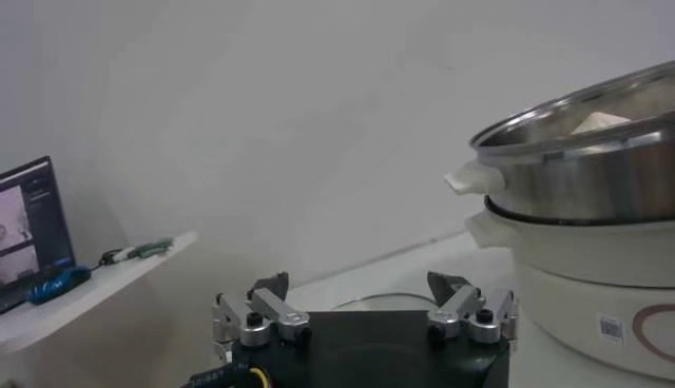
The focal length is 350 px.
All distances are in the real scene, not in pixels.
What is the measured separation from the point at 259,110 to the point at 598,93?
0.570m

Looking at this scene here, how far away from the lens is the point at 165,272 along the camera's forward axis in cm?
80.8

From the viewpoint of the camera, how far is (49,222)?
68.4 centimetres

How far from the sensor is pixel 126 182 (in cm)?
77.2

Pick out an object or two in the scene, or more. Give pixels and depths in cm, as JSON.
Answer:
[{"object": "laptop", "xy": [26, 237], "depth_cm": 68.7}, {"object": "steamer", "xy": [591, 179], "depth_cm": 25.0}]

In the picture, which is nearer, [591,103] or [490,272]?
[591,103]

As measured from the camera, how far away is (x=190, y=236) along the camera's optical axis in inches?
25.52

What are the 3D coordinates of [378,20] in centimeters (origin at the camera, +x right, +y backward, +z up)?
(7.1, -65.8, 33.7)

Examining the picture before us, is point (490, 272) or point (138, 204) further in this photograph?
point (138, 204)

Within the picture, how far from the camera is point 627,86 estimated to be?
1.410 feet

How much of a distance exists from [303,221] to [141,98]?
0.431 meters

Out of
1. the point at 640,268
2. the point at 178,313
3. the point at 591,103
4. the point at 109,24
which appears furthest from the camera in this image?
the point at 178,313

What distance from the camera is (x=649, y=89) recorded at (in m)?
0.417

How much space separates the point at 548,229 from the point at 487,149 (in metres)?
0.088

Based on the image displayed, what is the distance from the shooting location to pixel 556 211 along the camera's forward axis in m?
0.282

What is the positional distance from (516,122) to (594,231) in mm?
237

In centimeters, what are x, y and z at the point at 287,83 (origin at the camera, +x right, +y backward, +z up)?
(-10.7, -69.7, 22.8)

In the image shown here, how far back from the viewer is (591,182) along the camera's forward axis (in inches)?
9.87
